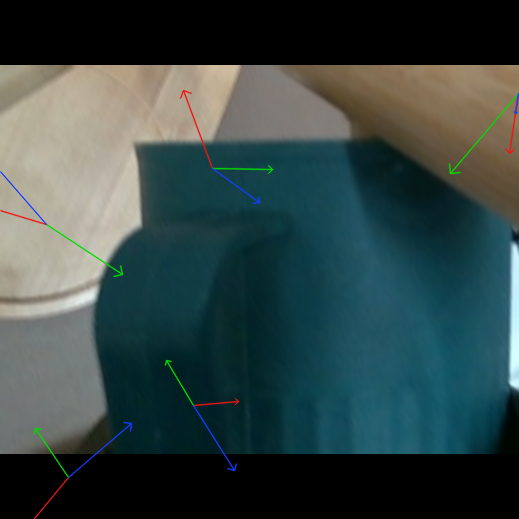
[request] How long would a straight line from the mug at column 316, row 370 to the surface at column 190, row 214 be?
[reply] Close to 32 mm.
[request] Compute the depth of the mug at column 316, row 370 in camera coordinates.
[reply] Approximately 109 mm.
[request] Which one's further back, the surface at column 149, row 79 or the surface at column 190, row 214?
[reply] It's the surface at column 149, row 79.
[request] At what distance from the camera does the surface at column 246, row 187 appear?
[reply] Depth: 106 mm.
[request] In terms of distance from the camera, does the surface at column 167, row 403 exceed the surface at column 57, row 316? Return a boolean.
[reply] False
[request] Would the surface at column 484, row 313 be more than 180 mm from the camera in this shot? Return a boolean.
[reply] False
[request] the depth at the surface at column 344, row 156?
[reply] 100 mm, roughly.
